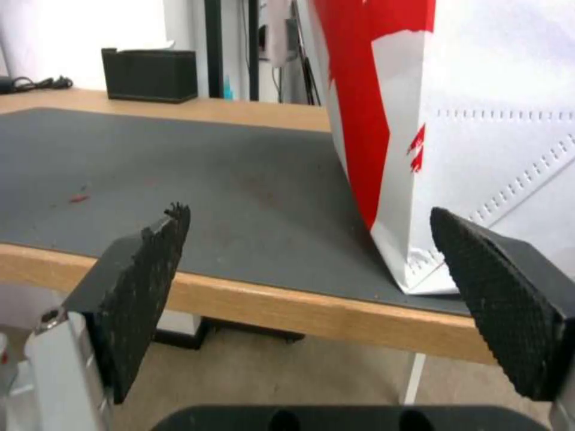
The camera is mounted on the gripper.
1. What's the camera depth reading for point <199, 131>?
approximately 54.6 centimeters
2. What's the 3D distance point <417, 267> to point <127, 373>?
approximately 21.1 centimeters
3. Given point <127, 373> and point <486, 42>, return the one closer to the camera.
point <127, 373>
4. From the camera's point of view, which is nearer: point <218, 228> or point <162, 377>?
point <218, 228>
5. Is point <417, 267> less than 10 centimeters from the camera? Return a boolean.
false
6. Estimate depth: point <45, 72>.
approximately 90.7 centimeters
